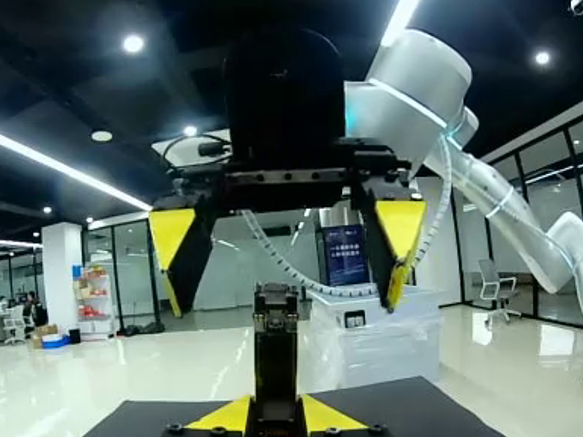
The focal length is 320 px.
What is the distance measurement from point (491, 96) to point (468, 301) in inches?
149.90

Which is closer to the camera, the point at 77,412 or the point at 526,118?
the point at 77,412

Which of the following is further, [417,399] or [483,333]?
[483,333]

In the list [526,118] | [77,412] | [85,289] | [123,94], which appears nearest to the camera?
[77,412]

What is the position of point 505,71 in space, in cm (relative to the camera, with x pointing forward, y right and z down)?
(245.7, 212.0, -161.2)

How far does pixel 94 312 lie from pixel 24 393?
9.600 ft

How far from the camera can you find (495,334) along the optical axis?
3.307m

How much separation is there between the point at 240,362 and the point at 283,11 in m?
3.507

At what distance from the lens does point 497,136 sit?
3.861 m

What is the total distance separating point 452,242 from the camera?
5.371 m

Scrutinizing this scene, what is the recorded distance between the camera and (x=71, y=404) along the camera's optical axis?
2.019 meters

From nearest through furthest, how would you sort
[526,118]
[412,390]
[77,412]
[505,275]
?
[412,390], [77,412], [526,118], [505,275]

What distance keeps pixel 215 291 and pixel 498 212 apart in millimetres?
5378

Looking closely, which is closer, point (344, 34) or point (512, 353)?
point (344, 34)

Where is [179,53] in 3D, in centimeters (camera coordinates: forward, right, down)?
(223.6, -87.5, -138.2)

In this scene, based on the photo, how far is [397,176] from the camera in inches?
6.64

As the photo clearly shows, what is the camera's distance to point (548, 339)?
2.662 metres

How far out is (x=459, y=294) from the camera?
515.3 cm

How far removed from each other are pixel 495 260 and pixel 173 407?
5.586 m

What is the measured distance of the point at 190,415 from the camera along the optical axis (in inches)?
20.41

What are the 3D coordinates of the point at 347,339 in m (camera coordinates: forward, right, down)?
(2.181, 0.416, 0.873)

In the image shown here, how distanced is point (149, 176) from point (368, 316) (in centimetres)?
377.0

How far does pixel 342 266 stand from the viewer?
4977 millimetres
